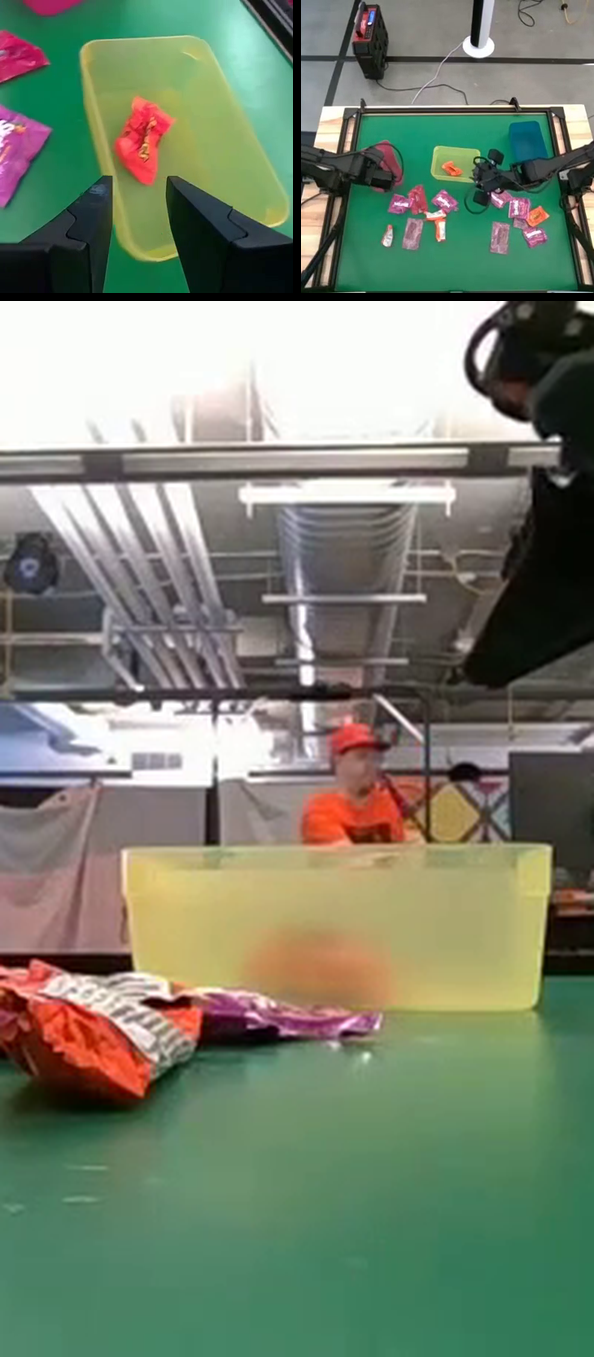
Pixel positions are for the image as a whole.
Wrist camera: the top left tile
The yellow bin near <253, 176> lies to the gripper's right.
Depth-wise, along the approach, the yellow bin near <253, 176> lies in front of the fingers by 101 mm.
